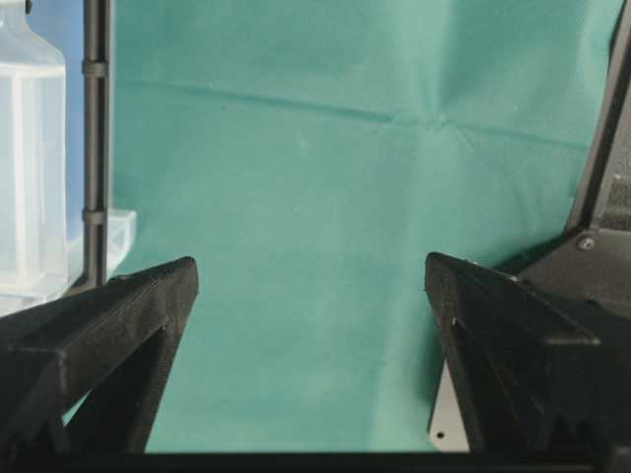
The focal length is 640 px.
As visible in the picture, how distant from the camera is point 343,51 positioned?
341 mm

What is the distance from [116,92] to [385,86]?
0.146 meters

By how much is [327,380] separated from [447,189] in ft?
0.472

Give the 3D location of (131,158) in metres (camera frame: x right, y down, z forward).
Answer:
(-0.102, -0.049, 0.363)

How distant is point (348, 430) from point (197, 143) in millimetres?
210

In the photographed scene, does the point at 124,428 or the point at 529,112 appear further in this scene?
the point at 529,112

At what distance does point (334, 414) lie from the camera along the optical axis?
1.377ft

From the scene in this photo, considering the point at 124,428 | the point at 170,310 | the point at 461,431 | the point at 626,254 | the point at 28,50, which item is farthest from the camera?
the point at 461,431

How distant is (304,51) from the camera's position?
341 mm

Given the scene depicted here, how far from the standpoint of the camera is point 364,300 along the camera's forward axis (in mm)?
391

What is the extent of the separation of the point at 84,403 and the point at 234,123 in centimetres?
25.2

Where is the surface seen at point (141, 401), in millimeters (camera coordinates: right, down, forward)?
(-33, 31, 125)

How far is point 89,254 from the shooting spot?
0.270 meters

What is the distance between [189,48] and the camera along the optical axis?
1.121 ft

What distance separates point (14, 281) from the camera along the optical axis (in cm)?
20.5

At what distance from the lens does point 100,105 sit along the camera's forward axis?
25.1 centimetres

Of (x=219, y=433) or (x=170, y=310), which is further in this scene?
(x=219, y=433)

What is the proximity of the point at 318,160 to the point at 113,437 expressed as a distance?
0.857 ft

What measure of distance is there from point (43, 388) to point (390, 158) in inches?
11.53

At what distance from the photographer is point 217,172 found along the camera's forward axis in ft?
1.198

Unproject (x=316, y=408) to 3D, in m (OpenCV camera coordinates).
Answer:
(0.004, 0.107, 0.419)

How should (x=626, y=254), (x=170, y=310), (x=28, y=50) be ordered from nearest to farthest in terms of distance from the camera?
(x=170, y=310) < (x=28, y=50) < (x=626, y=254)
